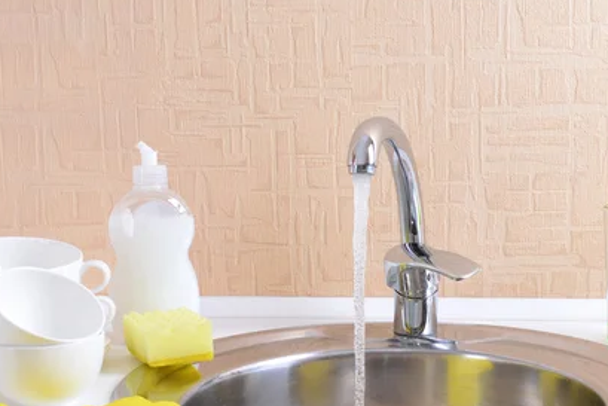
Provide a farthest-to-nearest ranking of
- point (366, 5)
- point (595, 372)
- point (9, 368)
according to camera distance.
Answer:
1. point (366, 5)
2. point (595, 372)
3. point (9, 368)

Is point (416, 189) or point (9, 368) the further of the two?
point (416, 189)

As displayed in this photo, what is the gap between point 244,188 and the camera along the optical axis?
1389 millimetres

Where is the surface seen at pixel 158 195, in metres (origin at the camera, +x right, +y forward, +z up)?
(-0.18, 1.26, 0.01)

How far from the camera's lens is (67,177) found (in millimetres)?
1412

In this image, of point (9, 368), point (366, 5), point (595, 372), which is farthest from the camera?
point (366, 5)

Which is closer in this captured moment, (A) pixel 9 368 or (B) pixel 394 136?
(A) pixel 9 368

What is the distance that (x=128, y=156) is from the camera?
1.40 m

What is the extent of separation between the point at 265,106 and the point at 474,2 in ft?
1.03

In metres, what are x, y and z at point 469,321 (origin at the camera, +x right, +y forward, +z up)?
(0.22, 1.36, -0.16)

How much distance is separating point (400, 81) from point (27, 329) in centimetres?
62

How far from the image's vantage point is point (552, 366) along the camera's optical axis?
1.18 m

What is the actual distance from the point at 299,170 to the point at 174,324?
338 millimetres

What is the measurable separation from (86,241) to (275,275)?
270 millimetres

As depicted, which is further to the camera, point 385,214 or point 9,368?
point 385,214

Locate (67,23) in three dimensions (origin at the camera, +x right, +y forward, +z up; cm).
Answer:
(-33, 139, 25)

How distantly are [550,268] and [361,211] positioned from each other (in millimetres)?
346

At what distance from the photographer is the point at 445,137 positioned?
4.43 feet

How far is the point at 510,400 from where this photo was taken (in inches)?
47.7

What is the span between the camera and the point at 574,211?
135 cm

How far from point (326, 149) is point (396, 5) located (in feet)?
0.71

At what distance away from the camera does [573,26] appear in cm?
132

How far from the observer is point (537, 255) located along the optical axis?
1360 mm
